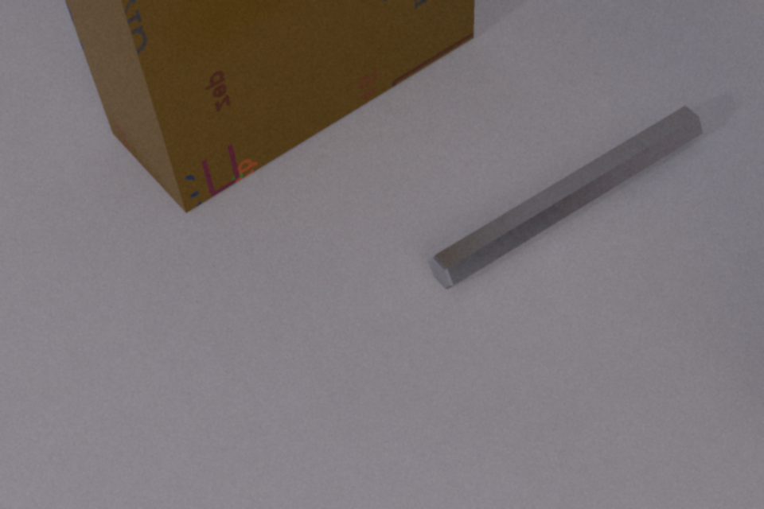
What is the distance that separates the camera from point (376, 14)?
0.268m

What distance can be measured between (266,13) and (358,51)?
0.036 metres

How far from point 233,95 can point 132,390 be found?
0.236ft

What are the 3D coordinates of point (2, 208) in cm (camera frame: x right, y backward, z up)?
(-9.6, -27.3, 1.2)

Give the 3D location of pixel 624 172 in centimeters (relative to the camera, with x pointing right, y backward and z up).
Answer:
(5.9, -26.3, 2.0)

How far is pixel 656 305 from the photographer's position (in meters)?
0.246

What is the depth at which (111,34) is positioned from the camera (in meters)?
0.234

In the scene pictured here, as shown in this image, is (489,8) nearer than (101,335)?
No

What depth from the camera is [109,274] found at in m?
0.259

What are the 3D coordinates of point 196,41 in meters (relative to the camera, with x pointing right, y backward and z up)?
(-0.040, -0.235, 0.046)

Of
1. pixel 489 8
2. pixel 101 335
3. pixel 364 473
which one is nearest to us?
pixel 364 473

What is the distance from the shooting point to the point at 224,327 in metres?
0.248

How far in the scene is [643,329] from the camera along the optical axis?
0.796ft

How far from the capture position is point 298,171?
27.6 cm

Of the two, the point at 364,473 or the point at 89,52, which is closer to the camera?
the point at 364,473

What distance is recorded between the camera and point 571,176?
0.260m

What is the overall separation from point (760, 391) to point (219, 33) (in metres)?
0.141

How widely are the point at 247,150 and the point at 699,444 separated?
127 millimetres

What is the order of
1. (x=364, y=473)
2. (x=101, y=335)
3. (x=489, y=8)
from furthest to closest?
1. (x=489, y=8)
2. (x=101, y=335)
3. (x=364, y=473)

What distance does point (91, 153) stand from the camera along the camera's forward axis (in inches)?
11.15

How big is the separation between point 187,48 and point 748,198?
138mm

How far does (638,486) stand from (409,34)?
12.9 centimetres

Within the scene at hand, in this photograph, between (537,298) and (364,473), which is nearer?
(364,473)
